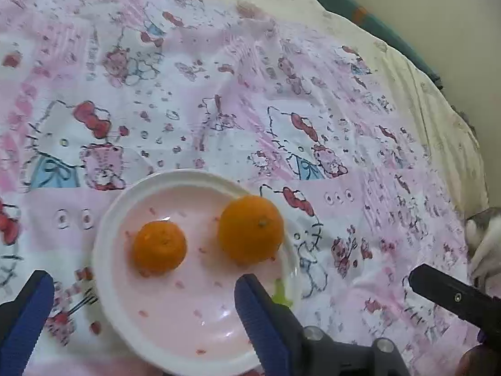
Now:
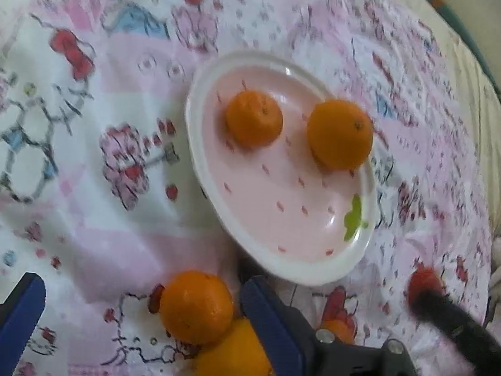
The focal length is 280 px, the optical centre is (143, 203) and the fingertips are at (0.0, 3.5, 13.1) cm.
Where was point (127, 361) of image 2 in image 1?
out of view
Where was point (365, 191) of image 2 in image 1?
[287, 271]
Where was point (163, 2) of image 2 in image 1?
[72, 143]
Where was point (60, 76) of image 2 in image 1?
out of view
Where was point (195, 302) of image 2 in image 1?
out of view
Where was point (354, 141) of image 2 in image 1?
[260, 238]
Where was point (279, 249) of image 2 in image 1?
[198, 353]
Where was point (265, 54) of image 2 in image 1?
[170, 174]
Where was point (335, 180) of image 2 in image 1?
[255, 269]
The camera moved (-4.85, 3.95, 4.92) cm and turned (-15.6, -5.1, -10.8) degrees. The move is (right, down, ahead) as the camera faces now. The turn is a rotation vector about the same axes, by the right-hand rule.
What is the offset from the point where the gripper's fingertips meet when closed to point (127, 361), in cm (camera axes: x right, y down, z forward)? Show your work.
Match in image 1: out of view, so can't triangulate
Depth by eye ≈ 14.9 cm
Right of the camera ≈ -0.9 cm
Down from the camera ≈ 9.5 cm
From the fingertips = (right, down, depth) - fingertips = (-0.9, 9.5, 14.9) - (0.0, 3.5, 13.1) = (-0.9, 6.0, 1.8) cm
Between the fingers? no
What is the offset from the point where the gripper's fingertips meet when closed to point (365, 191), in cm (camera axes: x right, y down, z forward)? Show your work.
Match in image 1: (287, 271)
Lens distortion: too large to triangulate
Depth by eye ≈ 20.0 cm
Right of the camera ≈ 20.7 cm
Down from the camera ≈ -1.0 cm
From the fingertips = (right, down, depth) - fingertips = (20.7, -1.0, 20.0) - (0.0, 3.5, 13.1) = (20.7, -4.5, 6.9) cm
Between the fingers? no
